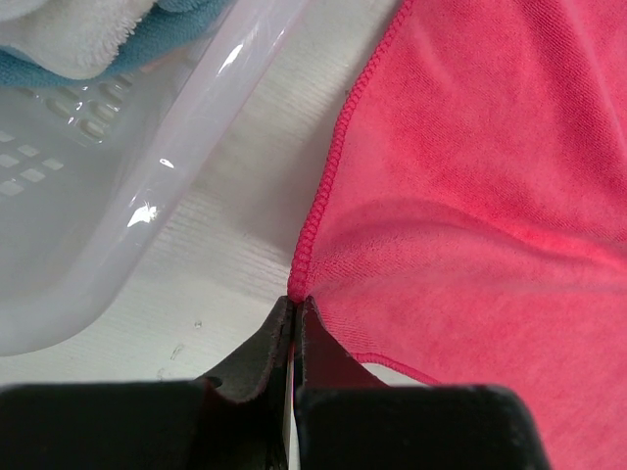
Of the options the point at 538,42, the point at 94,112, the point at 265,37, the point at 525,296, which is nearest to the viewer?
the point at 265,37

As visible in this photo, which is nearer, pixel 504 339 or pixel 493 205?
pixel 493 205

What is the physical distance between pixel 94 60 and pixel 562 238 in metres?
0.261

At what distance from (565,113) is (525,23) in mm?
55

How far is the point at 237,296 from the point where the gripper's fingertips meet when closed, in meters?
0.084

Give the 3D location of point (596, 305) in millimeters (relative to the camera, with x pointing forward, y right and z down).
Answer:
(262, 191, 47)

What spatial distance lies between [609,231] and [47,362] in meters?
0.348

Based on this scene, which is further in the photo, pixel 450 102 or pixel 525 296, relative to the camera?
pixel 525 296

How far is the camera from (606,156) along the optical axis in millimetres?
221

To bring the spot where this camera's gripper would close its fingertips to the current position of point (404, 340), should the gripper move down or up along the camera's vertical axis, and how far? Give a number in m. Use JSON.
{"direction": "down", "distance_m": 0.040}

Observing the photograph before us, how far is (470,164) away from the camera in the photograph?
0.711ft

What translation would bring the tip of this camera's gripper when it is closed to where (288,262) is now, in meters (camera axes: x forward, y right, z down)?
(0.072, -0.010, -0.010)

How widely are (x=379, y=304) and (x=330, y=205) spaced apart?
69 mm

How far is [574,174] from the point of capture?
0.744ft

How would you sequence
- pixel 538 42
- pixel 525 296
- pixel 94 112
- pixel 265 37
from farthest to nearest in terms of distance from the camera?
pixel 525 296
pixel 538 42
pixel 94 112
pixel 265 37

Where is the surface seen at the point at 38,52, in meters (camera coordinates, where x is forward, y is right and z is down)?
(0.114, -0.085, -0.056)

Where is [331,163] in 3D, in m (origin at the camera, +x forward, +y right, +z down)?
(0.198, 0.006, -0.039)

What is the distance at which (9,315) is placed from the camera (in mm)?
101

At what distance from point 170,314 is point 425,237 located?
6.02 inches

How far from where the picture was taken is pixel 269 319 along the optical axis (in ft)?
0.382

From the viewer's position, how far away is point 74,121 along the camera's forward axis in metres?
0.179

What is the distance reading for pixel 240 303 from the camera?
0.223 metres

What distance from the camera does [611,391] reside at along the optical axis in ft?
0.962

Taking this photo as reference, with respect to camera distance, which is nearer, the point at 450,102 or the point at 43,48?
the point at 43,48

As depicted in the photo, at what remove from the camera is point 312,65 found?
191 mm

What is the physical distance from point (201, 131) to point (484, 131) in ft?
0.570

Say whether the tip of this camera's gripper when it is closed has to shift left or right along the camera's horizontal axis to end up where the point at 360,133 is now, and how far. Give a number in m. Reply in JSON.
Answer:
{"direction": "right", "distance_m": 0.029}
